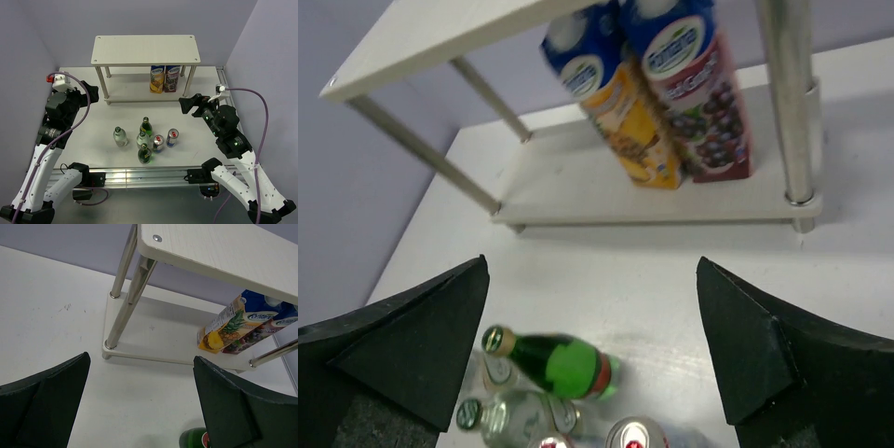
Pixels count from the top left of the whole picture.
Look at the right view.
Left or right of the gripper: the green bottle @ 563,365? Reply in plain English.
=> Going by the photo, left.
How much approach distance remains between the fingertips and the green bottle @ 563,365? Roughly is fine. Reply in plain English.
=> 2 inches more.
